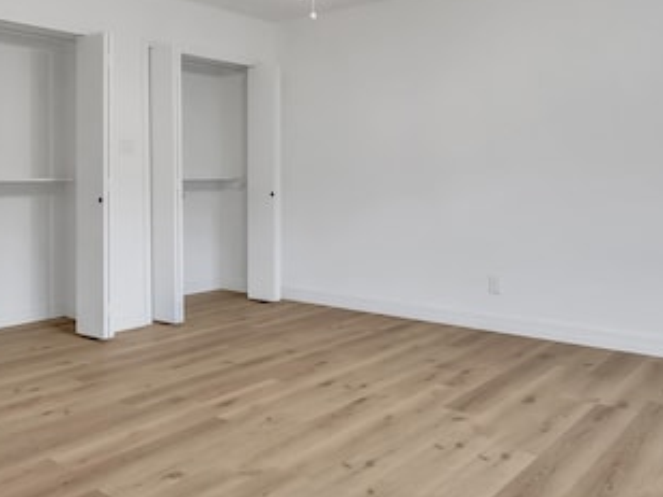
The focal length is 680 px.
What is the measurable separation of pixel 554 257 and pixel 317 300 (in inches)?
81.8

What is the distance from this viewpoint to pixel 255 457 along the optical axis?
275 cm

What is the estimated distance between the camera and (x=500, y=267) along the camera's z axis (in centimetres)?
480

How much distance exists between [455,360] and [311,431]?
55.2 inches

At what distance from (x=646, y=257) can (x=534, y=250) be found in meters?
0.70

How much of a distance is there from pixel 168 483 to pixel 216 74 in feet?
14.8

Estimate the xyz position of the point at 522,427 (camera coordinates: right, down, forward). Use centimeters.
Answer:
(83, 77, 310)

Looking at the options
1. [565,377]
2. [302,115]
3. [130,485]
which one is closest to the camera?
[130,485]

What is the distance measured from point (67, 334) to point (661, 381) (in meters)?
3.70

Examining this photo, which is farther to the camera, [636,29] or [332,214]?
[332,214]

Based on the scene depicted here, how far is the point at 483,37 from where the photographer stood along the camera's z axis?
15.5 ft

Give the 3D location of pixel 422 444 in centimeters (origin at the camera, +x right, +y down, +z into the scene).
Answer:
(37, 79, 290)

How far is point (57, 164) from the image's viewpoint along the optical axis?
5071 millimetres

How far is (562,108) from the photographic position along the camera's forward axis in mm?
4426

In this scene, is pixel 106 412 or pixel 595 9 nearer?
pixel 106 412

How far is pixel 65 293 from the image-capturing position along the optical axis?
5265 millimetres

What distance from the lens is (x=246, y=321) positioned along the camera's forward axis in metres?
5.17

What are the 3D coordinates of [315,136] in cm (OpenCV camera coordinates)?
(-14, -97, 574)

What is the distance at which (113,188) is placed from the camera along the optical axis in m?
4.74

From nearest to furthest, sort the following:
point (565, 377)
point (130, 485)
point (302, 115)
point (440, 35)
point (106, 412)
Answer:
point (130, 485), point (106, 412), point (565, 377), point (440, 35), point (302, 115)

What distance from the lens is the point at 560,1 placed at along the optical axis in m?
4.34

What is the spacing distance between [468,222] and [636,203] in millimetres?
1145

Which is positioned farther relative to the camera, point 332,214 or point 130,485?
point 332,214
